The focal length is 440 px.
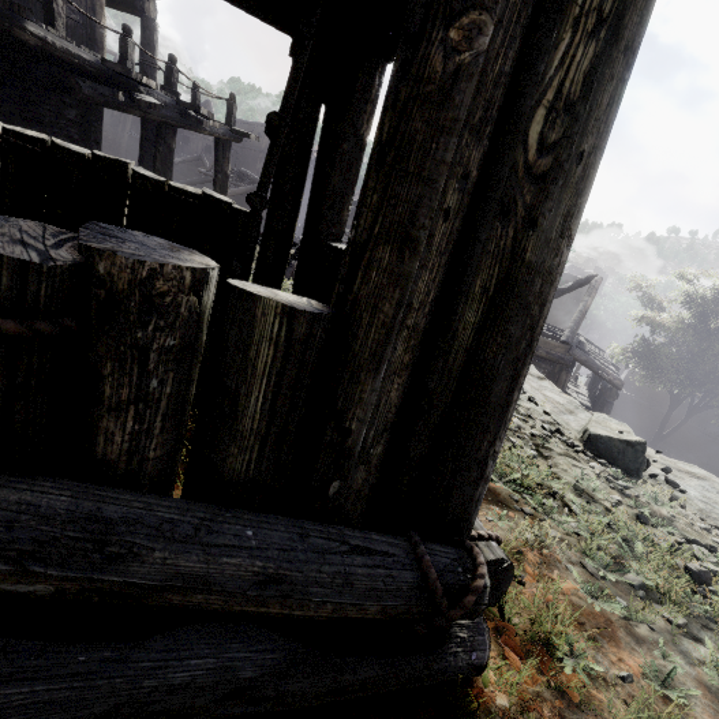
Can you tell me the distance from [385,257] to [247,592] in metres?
0.87

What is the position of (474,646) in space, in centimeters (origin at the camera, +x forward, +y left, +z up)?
(140, -39, -97)

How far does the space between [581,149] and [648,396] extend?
131 feet

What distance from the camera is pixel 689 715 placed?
1.64 m

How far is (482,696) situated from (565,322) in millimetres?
42415

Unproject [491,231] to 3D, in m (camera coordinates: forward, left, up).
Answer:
(1.23, -0.38, 0.36)

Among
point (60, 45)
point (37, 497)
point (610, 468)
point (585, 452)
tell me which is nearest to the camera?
point (37, 497)

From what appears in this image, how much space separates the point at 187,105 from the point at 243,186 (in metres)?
19.4

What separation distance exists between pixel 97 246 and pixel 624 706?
235 cm

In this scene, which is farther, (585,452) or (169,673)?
(585,452)

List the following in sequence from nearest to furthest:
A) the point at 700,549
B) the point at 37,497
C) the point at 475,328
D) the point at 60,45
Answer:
the point at 37,497 < the point at 475,328 < the point at 700,549 < the point at 60,45

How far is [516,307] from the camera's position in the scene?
1.28 meters

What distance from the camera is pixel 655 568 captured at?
2.47m

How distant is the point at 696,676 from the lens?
1.86m

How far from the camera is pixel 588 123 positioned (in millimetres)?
1176

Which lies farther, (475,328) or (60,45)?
(60,45)

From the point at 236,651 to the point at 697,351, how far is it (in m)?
33.4

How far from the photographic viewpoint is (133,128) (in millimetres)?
46283

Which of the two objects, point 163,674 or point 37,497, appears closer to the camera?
point 37,497

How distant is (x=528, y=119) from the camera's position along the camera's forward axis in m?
1.15

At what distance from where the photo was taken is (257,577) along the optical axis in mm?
1000

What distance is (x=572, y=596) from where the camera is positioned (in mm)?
2126

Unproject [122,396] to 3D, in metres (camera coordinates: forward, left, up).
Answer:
(0.98, 0.51, -0.08)
